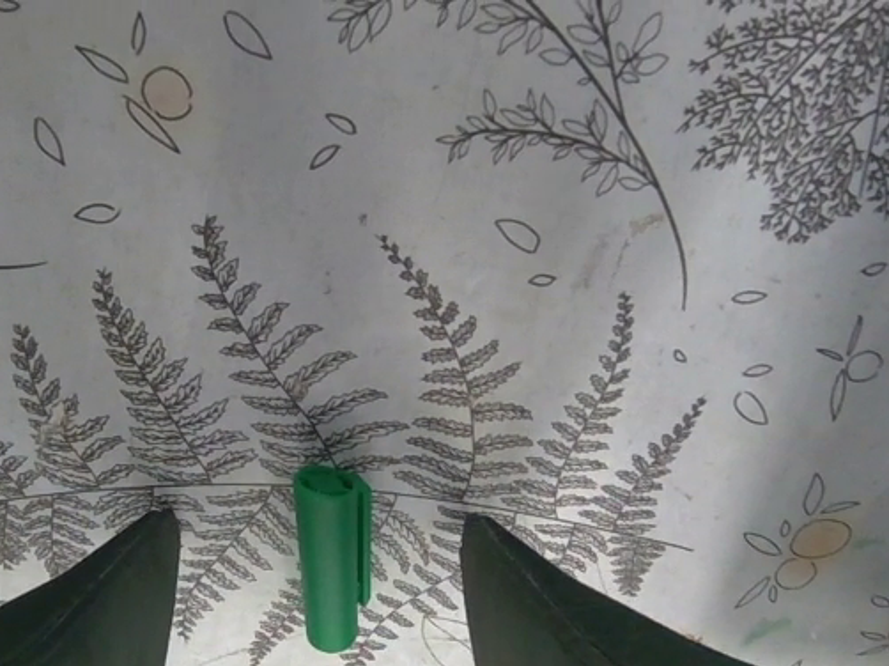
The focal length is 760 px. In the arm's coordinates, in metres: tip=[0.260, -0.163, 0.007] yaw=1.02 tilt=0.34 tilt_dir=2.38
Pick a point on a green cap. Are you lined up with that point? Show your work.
Green cap: pixel (333, 571)
Going straight down, the gripper lands at: (321, 528)
Error right in the picture: about 0.002 m
Error up in the picture: about -0.003 m
Picture right, in the arm's axes = (cos(yaw), sin(yaw)) = (cos(1.02), sin(1.02)) = (0.523, 0.852)
Picture up, in the arm's axes = (-sin(yaw), cos(yaw)) = (-0.852, 0.523)
Move = error right * picture right + error up * picture up = 0.002 * (0.523, 0.852) + (-0.003) * (-0.852, 0.523) = (0.004, 0.000) m
Target = tip + move = (0.260, -0.163) + (0.004, 0.000) = (0.264, -0.163) m
Distance to move = sqrt(0.004^2 + 0.000^2) = 0.004 m
Lined up (within 0.02 m)? 0.004 < 0.02, so yes
